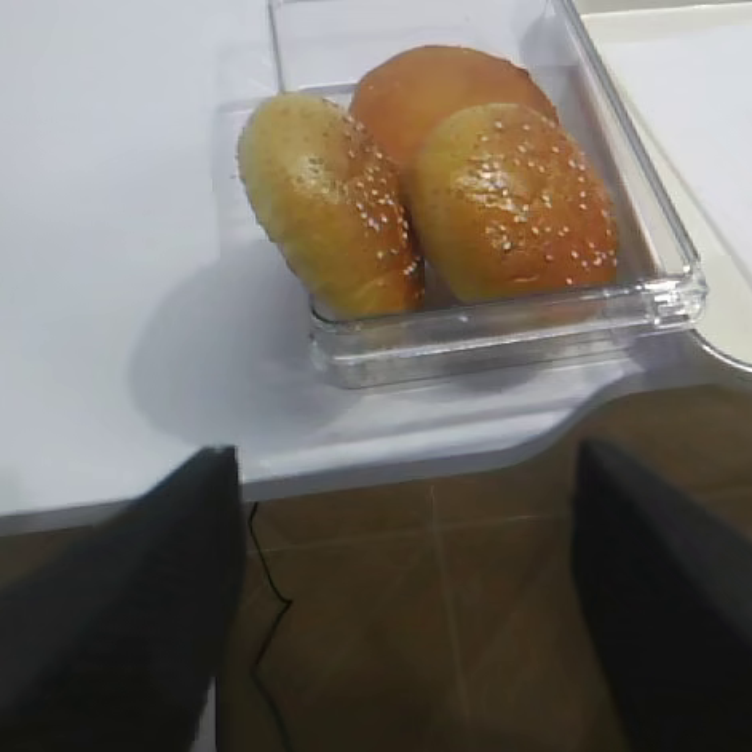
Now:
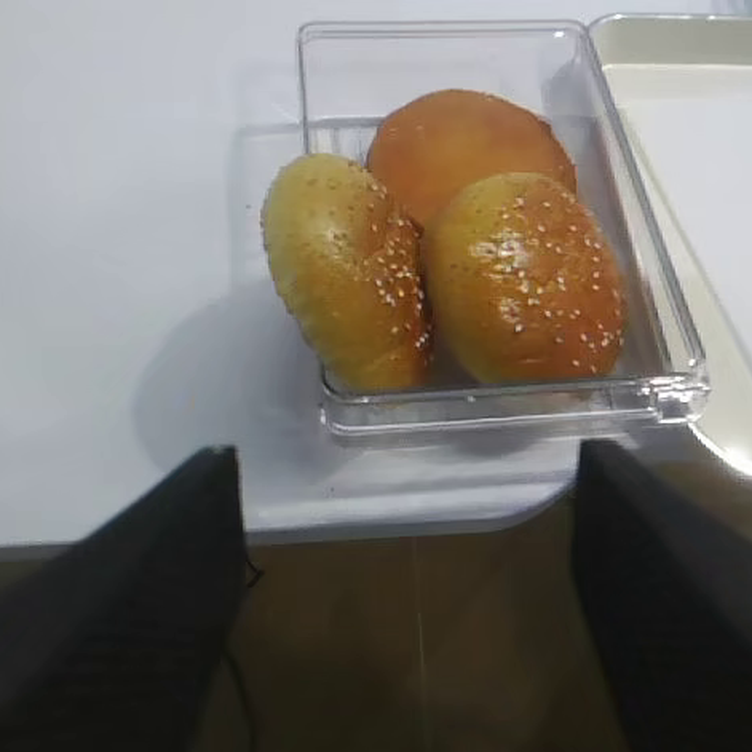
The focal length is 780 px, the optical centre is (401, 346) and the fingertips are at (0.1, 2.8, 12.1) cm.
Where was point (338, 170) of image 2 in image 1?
[311, 102]
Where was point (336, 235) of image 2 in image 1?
[311, 160]
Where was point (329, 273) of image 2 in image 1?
[307, 196]
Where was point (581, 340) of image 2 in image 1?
[573, 258]
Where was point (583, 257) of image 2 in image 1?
[568, 177]
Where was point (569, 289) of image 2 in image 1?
[555, 207]
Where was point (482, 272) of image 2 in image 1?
[465, 193]
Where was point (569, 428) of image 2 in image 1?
[569, 354]
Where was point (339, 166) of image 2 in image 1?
[312, 100]
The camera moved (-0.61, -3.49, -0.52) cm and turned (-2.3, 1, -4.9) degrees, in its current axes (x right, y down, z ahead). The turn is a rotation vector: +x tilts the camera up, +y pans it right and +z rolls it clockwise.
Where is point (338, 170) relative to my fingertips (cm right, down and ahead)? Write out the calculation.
In image 1: (311, 102)
Lens distortion: small
Without the rotation = (311, 102) rotated by (2.3, -1, 4.9) degrees = (319, 59)
Shift in y = 59 - 170 = -111 px
Pixels from centre = 59 - 346 = -287 px
Depth = (focal length * move down - pixels from centre * move ahead) / shift = (780 * (-3.49) - (-287) * (-0.52)) / (-111) = (-2722.2 - 149.24) / (-111) = -2871.44 / (-111) = 25.9 cm
Right of the camera = (x - centre x) * depth / focal length = (338 - 401) * 25.9 / 780 = -2.1 cm
Down from the camera = (y - centre y) * depth / focal length = (170 - 346) * 25.9 / 780 = -5.8 cm
From the fingertips = (right, down, depth) - fingertips = (-2.1, -5.8, 25.9) - (0.1, 2.8, 12.1) = (-2.2, -8.6, 13.8) cm
Would the fingertips close on that exact spot? no
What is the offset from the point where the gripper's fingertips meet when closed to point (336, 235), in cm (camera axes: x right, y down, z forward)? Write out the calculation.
In image 1: (311, 160)
Lens distortion: small
Without the rotation = (311, 160) rotated by (2.3, -1, 4.9) degrees = (314, 118)
Shift in y = 118 - 235 = -117 px
Pixels from centre = 118 - 346 = -228 px
Depth = (focal length * move down - pixels from centre * move ahead) / shift = (780 * (-3.49) - (-228) * (-0.52)) / (-117) = (-2722.2 - 118.56) / (-117) = -2840.76 / (-117) = 24.3 cm
Right of the camera = (x - centre x) * depth / focal length = (336 - 401) * 24.3 / 780 = -2.0 cm
Down from the camera = (y - centre y) * depth / focal length = (235 - 346) * 24.3 / 780 = -3.5 cm
From the fingertips = (right, down, depth) - fingertips = (-2.0, -3.5, 24.3) - (0.1, 2.8, 12.1) = (-2.1, -6.3, 12.2) cm
Would the fingertips close on that exact spot? no
